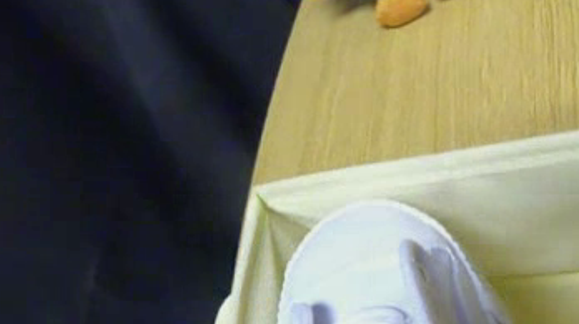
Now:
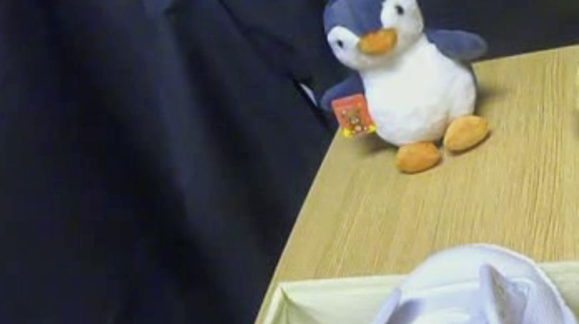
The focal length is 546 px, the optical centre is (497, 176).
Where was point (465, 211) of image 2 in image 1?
[467, 62]
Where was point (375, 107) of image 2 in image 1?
out of view
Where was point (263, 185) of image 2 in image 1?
[230, 75]
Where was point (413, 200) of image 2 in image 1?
[403, 57]
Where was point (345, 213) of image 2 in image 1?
[325, 85]
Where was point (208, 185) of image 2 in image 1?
[173, 91]
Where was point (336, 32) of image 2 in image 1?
out of view
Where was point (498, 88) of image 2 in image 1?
out of view
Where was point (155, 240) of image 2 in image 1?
[127, 163]
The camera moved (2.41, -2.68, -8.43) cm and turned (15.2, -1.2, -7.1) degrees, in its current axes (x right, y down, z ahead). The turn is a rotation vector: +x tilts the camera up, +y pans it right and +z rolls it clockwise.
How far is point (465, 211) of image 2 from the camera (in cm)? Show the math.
Same point in image 1: (467, 62)
Lens distortion: too large to triangulate
Depth by eye ≈ 50.8 cm
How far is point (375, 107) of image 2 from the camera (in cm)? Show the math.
Same point in image 1: out of view, so can't triangulate
Depth by eye ≈ 52.7 cm
